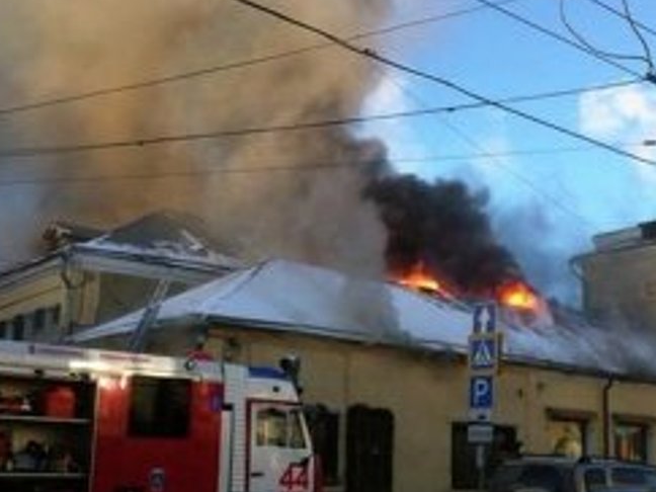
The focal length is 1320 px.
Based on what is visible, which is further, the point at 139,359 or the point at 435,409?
the point at 435,409

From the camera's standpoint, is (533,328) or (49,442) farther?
(533,328)

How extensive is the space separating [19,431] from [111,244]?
71.3 feet

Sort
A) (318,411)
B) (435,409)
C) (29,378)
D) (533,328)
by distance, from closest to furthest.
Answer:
1. (29,378)
2. (318,411)
3. (435,409)
4. (533,328)

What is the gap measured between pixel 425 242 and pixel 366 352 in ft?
33.1

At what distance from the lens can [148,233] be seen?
1457 inches

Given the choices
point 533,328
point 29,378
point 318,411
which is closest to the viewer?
point 29,378

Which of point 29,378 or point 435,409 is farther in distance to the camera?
point 435,409

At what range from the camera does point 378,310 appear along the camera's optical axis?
25242 millimetres

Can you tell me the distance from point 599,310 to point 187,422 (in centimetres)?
3268

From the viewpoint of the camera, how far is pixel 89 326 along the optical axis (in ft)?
107

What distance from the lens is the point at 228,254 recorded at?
3651 cm

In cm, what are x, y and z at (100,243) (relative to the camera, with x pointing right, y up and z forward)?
(-609, 7, 3536)

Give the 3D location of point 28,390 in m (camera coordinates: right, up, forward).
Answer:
(-3.15, -1.52, 13.90)

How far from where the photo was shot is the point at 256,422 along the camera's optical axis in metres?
15.6

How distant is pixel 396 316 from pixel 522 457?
7173mm

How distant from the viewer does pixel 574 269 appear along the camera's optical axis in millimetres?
49218

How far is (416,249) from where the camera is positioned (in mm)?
32962

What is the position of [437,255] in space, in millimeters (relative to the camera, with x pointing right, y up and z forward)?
(2843, -249, 34147)

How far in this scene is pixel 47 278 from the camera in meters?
35.6

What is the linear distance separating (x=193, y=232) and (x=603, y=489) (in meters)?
28.8

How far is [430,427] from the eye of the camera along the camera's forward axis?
24713 millimetres

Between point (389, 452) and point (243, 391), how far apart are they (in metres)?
8.75
